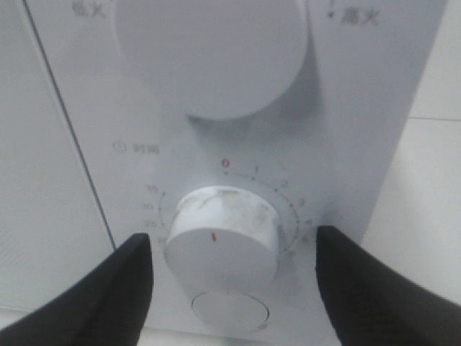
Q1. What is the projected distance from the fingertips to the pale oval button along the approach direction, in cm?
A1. 2.5 cm

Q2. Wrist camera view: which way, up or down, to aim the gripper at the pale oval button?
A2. Down

